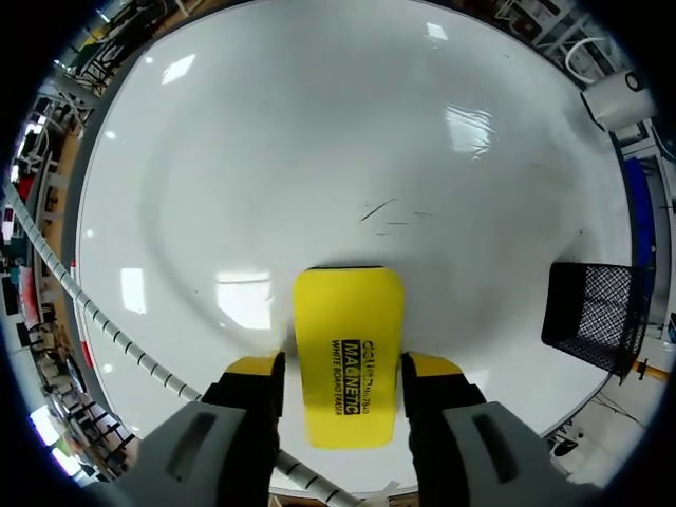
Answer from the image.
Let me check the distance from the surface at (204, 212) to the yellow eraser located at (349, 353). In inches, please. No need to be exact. The distance is about 5 in.
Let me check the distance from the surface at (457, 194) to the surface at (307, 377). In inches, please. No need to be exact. The distance is about 5 in.
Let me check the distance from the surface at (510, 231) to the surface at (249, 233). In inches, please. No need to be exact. The distance is about 7 in.
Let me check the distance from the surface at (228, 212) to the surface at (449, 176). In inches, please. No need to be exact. The distance is about 5 in.
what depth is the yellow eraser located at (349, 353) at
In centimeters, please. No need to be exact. I'd say 9 cm.
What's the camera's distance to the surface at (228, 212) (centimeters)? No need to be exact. Its depth is about 12 cm.
